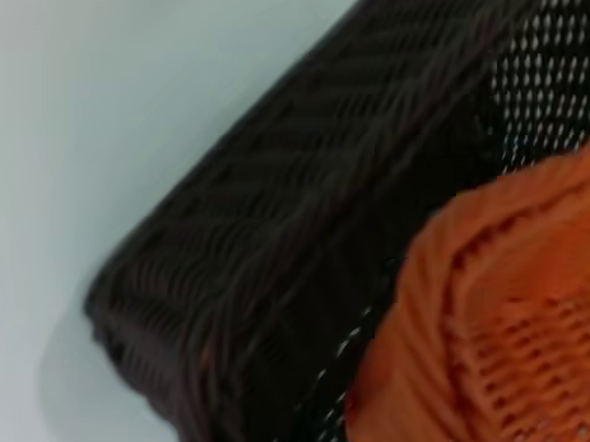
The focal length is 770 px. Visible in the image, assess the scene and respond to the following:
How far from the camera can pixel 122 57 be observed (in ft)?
0.993

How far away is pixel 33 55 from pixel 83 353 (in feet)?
0.389

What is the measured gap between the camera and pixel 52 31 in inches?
11.09

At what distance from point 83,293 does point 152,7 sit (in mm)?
117

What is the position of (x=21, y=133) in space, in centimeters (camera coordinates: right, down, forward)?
(-10.0, -3.2, 28.3)

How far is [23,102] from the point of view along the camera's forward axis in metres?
0.281

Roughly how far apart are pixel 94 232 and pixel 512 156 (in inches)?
9.03

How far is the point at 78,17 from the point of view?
28.7 centimetres

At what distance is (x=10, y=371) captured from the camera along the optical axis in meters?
0.296

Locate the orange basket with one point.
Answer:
[548,336]

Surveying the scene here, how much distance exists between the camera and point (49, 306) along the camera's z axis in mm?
301

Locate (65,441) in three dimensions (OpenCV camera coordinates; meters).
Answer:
(-0.093, 0.089, 0.319)

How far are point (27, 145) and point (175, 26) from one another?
7.7 cm

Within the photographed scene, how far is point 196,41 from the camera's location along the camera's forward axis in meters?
0.322

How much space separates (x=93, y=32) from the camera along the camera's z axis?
29.3 centimetres
